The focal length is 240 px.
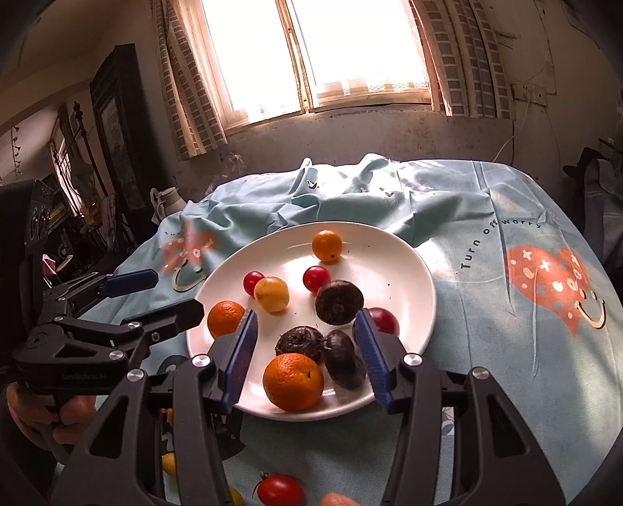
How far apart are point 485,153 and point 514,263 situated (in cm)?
87.0

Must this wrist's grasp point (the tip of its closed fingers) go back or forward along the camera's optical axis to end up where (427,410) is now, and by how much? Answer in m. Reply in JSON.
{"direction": "back", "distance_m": 0.078}

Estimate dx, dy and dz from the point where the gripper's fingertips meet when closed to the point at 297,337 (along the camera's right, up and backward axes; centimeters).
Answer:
(-1.0, -3.4, -6.5)

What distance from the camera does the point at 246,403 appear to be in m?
0.151

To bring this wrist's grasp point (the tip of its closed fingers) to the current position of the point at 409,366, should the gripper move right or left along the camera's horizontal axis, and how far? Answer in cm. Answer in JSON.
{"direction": "right", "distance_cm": 3.4}

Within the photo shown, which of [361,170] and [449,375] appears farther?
[361,170]

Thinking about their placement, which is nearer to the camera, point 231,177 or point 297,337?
point 297,337

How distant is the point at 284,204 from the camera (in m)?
0.431

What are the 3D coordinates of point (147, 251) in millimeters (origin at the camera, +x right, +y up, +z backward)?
(-325, 5, -406)

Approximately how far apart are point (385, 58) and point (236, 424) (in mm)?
1124

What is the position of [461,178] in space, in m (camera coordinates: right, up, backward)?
(0.309, 0.153, -0.397)

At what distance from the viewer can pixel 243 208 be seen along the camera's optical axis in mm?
423

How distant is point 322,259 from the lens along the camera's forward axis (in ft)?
0.963

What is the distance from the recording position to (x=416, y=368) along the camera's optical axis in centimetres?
7.0

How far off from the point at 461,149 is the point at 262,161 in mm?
952

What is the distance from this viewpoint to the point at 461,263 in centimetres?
24.0

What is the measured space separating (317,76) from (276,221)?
0.832 m

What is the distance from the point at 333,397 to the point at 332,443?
3.8 centimetres

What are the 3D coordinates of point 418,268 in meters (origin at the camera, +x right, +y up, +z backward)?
(0.111, -0.015, -0.223)

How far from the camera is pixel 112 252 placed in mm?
1489

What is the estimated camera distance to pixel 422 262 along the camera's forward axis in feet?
0.725

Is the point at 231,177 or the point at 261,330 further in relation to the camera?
the point at 231,177

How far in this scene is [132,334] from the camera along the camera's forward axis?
0.088 m

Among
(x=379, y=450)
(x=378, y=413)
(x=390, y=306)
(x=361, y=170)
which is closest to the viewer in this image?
(x=379, y=450)

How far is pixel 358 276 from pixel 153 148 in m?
1.662

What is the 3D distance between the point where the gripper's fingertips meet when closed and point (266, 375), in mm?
62

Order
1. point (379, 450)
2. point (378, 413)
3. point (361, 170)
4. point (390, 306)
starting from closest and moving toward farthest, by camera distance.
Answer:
point (379, 450)
point (378, 413)
point (390, 306)
point (361, 170)
